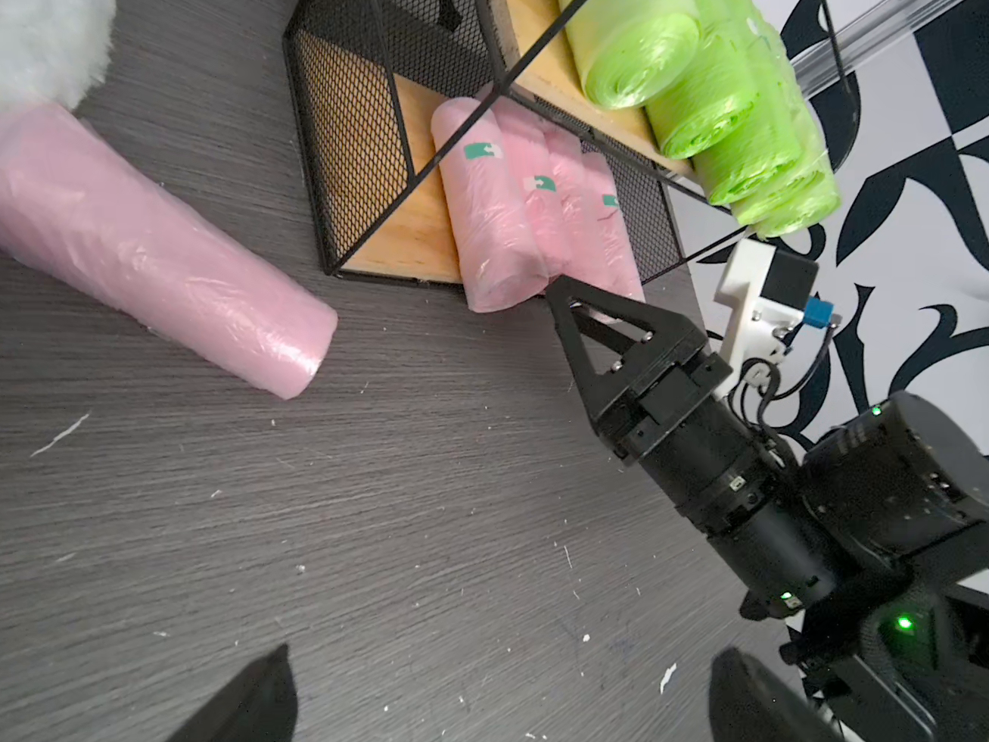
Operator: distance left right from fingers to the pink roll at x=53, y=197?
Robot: left by 15.9 cm
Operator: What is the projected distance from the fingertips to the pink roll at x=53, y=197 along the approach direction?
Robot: 13.2 cm
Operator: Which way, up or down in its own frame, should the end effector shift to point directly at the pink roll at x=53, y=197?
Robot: up
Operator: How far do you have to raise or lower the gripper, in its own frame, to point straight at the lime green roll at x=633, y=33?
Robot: up by 11.9 cm
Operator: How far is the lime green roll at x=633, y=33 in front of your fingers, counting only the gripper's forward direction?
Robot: 18.3 cm
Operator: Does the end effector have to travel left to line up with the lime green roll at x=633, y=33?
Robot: no
